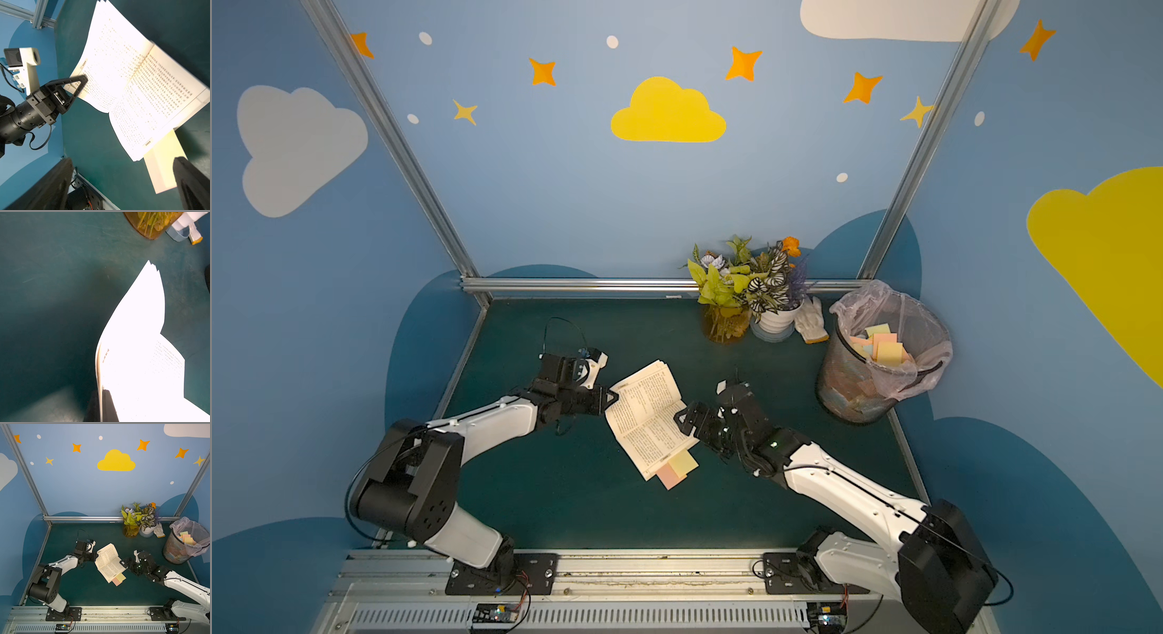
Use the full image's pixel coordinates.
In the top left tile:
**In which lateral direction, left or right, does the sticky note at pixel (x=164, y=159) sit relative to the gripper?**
Right!

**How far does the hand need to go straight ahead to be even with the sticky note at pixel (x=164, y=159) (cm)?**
Around 6.8 centimetres forward.

